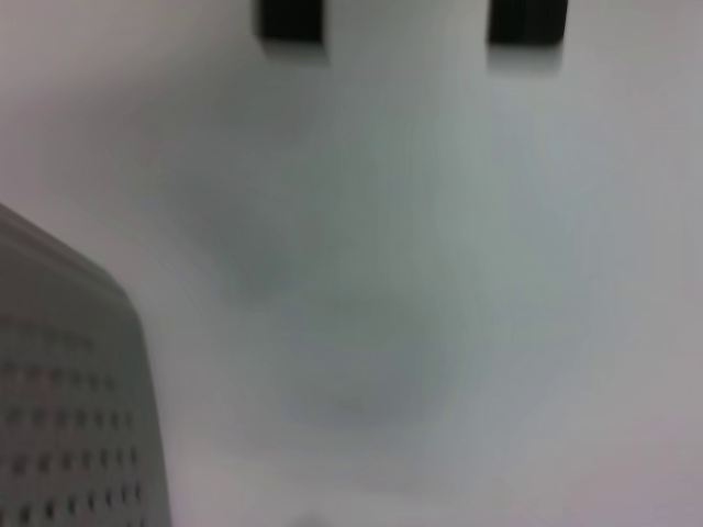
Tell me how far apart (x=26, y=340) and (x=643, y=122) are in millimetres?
213

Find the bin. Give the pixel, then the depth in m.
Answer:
[66, 416], 0.167 m

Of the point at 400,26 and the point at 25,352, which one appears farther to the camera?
the point at 400,26

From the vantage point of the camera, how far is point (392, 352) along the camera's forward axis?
0.795ft

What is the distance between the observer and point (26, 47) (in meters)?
0.27

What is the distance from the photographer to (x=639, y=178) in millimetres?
242

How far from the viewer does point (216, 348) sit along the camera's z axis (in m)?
0.25

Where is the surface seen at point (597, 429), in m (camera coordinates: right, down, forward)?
(0.086, 0.055, 0.231)

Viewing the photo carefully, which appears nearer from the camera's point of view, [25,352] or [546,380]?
[25,352]

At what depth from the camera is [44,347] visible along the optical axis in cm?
16.4

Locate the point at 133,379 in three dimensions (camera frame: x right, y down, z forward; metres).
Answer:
(-0.069, 0.036, 0.219)

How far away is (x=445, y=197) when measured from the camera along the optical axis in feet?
0.82

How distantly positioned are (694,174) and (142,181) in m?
0.20

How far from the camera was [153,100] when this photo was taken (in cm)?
26.6

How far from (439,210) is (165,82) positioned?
12.0 cm

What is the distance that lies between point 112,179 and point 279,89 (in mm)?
74

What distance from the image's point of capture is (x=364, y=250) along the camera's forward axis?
0.817ft
